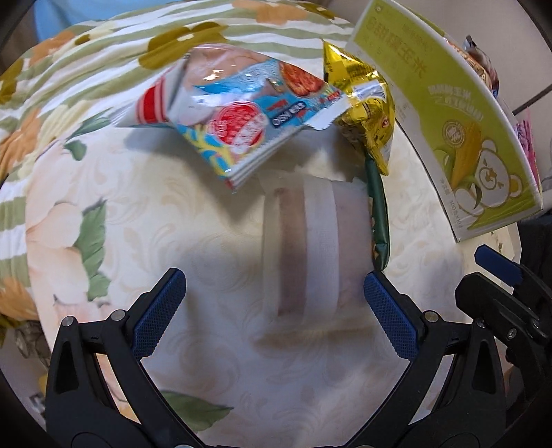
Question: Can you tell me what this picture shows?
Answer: Several snack-like packets and a green printed package lie on a floral cloth, with black gripper fingers reaching in from the bottom and right edges.

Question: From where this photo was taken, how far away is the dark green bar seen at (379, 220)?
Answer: Roughly 115 millimeters from the viewpoint.

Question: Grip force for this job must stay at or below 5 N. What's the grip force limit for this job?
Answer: The grip force limit is 5 N.

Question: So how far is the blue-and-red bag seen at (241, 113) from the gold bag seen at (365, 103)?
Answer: It comes to 94 millimeters.

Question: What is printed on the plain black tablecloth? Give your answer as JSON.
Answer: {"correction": "the cloth is not plain black; it is pale", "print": "flowers and leaves"}

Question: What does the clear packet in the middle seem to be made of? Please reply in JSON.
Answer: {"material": "clear plastic"}

